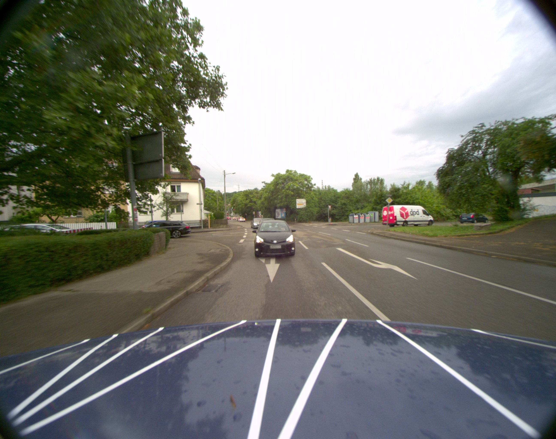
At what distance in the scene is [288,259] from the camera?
794 cm

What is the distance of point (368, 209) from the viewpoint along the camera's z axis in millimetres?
40026

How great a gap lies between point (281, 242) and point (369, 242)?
7.49 metres

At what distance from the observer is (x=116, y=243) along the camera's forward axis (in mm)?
5426

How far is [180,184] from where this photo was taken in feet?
88.5

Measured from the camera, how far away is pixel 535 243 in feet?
28.5

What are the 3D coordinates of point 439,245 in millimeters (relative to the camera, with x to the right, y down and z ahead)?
(8319, 1240, 10100)

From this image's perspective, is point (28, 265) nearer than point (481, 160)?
Yes

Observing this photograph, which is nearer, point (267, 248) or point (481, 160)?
point (267, 248)

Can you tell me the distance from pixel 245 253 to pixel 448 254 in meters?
9.16

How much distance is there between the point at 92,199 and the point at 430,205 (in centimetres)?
4275

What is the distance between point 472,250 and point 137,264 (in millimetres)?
13669

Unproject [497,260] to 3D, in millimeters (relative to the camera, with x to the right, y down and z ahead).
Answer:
(8025, 1432, 7166)

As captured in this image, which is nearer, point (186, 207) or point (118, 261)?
point (118, 261)

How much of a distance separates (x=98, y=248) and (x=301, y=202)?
3537cm

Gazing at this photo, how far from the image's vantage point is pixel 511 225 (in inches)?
485

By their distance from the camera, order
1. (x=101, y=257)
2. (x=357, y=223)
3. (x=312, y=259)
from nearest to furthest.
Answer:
(x=101, y=257), (x=312, y=259), (x=357, y=223)

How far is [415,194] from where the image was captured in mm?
34502

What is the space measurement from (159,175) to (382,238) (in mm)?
14446

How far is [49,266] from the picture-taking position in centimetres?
384

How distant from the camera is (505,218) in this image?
1349cm

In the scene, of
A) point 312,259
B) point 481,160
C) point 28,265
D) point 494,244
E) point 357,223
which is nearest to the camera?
point 28,265

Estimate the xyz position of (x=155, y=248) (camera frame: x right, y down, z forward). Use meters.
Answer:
(-5.13, 1.12, 8.09)
